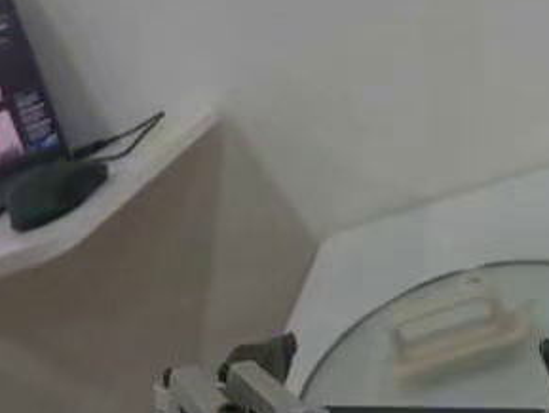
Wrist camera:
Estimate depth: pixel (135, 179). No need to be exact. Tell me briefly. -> The range from the camera to pixel (135, 179) is 61 centimeters.
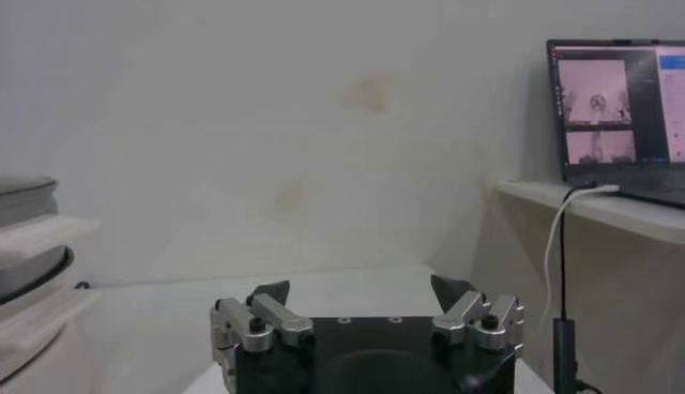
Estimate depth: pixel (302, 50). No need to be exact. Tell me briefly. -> The range from the camera to pixel (302, 50) is 60 centimeters.
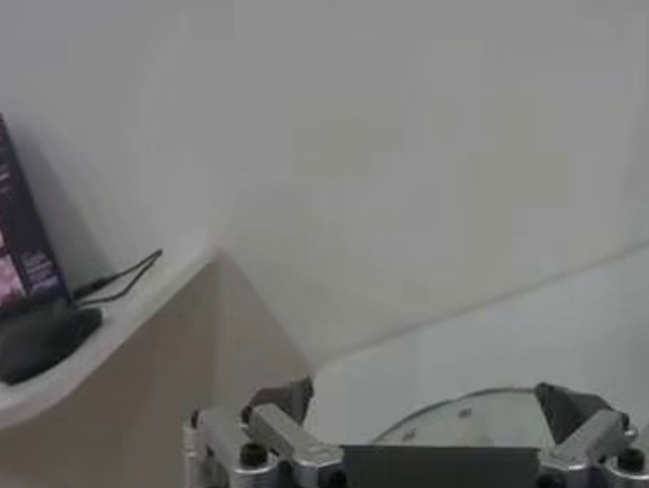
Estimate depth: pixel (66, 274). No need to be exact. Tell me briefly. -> The range from the camera to pixel (66, 274) is 82 centimeters.
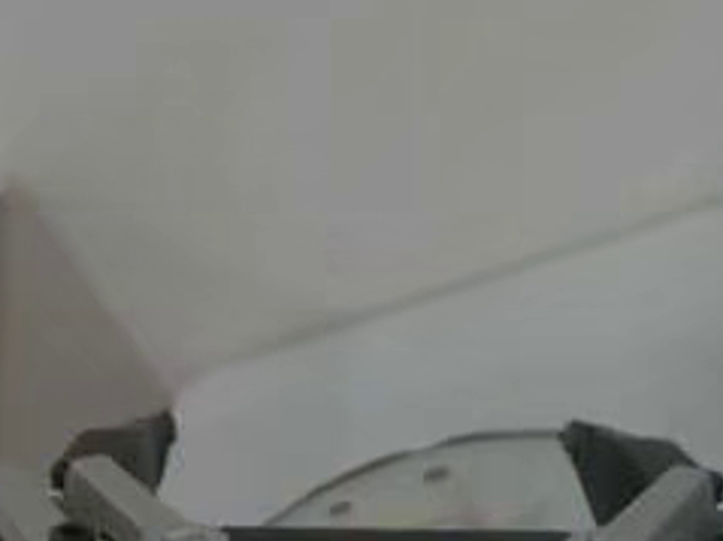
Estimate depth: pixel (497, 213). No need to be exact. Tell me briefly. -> The range from the camera to pixel (497, 213) is 71 centimeters.
